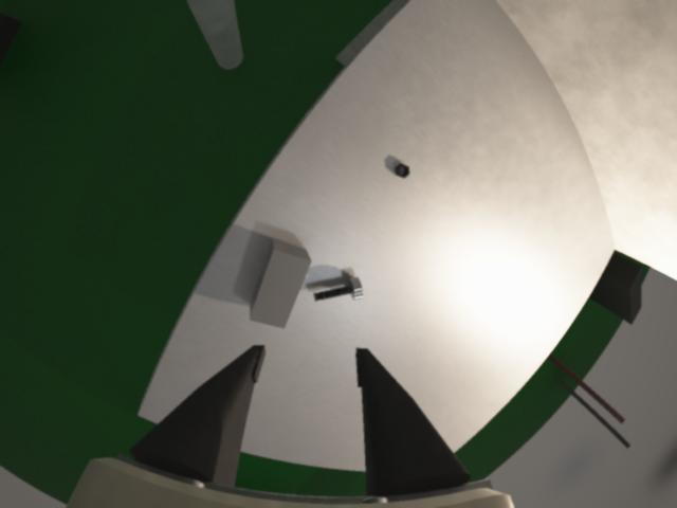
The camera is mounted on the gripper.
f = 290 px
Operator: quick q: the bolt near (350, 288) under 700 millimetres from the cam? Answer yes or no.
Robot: Yes
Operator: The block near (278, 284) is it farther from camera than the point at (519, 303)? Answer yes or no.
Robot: No
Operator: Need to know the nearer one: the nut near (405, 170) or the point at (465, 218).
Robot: Closer: the nut near (405, 170)
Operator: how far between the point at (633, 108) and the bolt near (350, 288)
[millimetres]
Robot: Somewhere around 537 millimetres.
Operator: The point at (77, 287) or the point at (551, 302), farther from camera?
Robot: The point at (77, 287).
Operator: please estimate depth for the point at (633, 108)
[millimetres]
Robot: Maybe 244 millimetres.
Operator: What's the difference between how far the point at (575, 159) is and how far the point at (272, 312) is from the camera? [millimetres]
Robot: The point at (575, 159) sits 97 millimetres further back.
